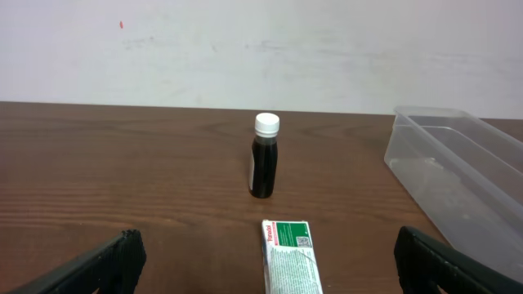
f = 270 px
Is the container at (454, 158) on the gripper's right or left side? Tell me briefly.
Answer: Right, I think.
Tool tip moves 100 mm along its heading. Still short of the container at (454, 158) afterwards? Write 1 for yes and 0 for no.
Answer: 1
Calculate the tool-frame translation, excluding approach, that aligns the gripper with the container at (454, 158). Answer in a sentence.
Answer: Shift 224 mm to the right and 75 mm down.
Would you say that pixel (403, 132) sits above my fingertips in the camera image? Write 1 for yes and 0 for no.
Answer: 1.
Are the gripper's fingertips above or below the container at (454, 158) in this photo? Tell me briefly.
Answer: The gripper's fingertips appear below the container at (454, 158) in the photo.
